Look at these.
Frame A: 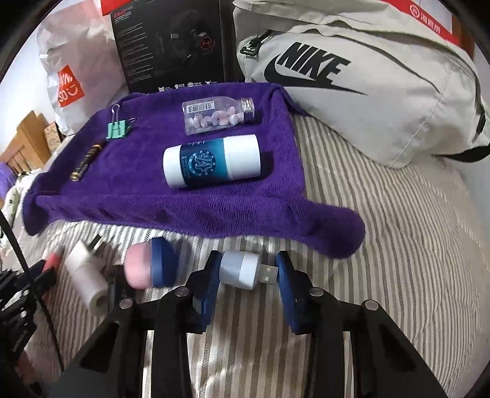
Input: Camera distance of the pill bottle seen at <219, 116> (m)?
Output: Roughly 0.186 meters.
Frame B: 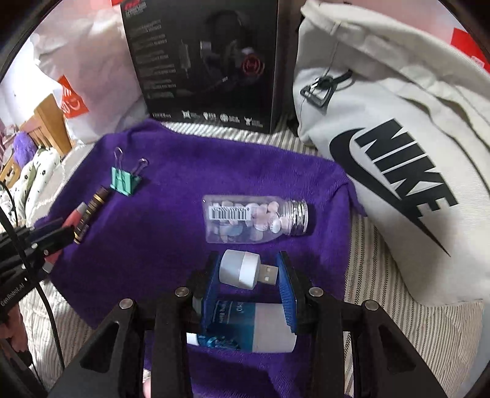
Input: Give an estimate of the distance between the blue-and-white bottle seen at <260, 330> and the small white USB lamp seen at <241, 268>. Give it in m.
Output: Roughly 0.040 meters.
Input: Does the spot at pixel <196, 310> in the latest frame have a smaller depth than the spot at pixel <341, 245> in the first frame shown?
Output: Yes.
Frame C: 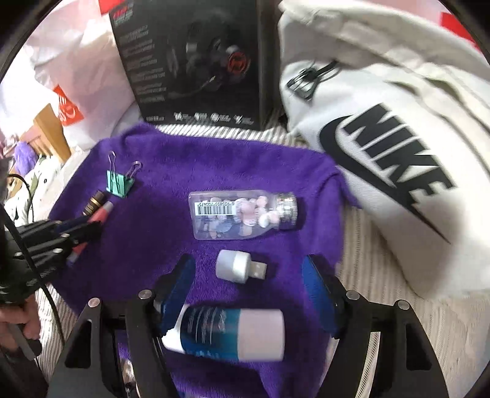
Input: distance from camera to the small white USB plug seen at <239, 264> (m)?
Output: Roughly 0.123 meters.
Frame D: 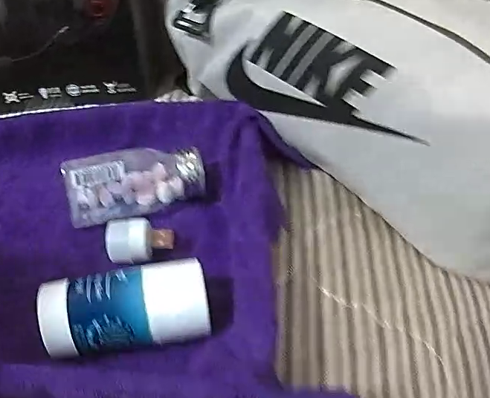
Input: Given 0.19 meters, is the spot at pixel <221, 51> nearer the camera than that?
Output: No.
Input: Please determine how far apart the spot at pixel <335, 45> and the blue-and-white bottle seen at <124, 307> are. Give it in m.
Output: Roughly 0.176 meters.
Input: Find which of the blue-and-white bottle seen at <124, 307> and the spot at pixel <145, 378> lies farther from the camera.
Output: The blue-and-white bottle seen at <124, 307>.
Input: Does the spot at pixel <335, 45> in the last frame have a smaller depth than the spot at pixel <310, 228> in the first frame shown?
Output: No.
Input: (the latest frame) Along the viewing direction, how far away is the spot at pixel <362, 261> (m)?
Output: Roughly 0.253 meters.
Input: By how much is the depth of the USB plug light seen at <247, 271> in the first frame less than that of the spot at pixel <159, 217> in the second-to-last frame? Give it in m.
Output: 0.069 meters.
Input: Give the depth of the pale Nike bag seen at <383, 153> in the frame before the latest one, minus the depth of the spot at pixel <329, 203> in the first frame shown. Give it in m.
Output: -0.044 meters.
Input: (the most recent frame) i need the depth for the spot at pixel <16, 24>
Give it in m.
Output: Roughly 0.330 meters.
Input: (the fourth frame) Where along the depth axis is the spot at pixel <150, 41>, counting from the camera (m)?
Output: Roughly 0.365 meters.
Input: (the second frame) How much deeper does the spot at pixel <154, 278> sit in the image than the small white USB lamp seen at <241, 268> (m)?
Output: Roughly 0.037 meters.
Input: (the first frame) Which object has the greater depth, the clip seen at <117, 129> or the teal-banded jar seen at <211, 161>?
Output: The clip.
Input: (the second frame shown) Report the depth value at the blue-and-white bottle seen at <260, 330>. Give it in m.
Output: Roughly 0.093 meters.
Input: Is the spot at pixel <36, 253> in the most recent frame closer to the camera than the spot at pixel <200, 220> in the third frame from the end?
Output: No.
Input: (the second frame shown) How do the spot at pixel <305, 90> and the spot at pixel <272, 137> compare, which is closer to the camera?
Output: The spot at pixel <305, 90>.
